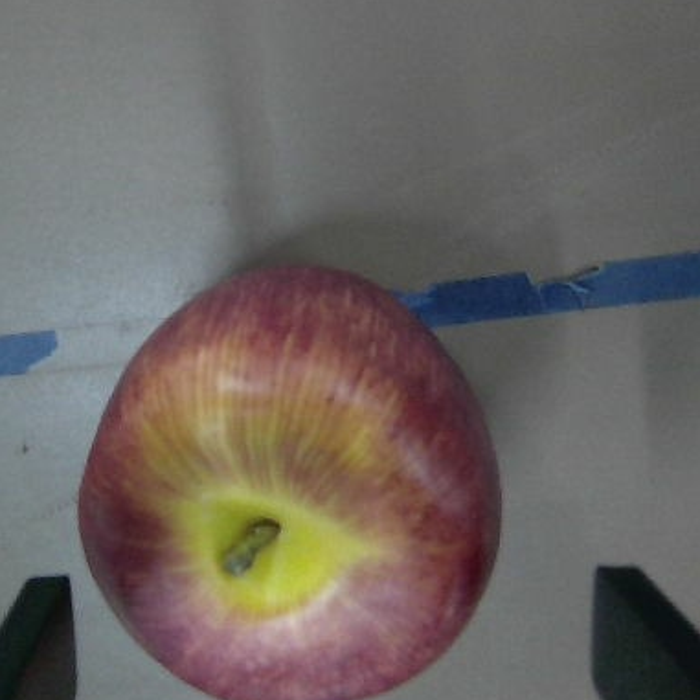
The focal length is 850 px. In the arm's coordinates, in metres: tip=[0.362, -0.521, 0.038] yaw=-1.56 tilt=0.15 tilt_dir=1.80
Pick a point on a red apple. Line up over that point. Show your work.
Red apple: at (291, 498)
Going straight down, the gripper lands at: (327, 590)
Gap right in the image ≈ -0.003 m
Gap up in the image ≈ 0.029 m
Image right, in the arm's axes = (cos(yaw), sin(yaw)) = (cos(-1.56), sin(-1.56)) = (0.011, -1.000)
Image up, in the arm's axes = (-sin(yaw), cos(yaw)) = (1.000, 0.011)
Move = gap right · image right + gap up · image up = -0.003 · (0.011, -1.000) + 0.029 · (1.000, 0.011) = (0.029, 0.003) m
New position = tip + move = (0.362, -0.521) + (0.029, 0.003) = (0.391, -0.518) m
Length of the move = √(0.029² + 0.003²) = 0.029 m
Lined up already (within 0.02 m)? 0.029 ≥ 0.02, so no
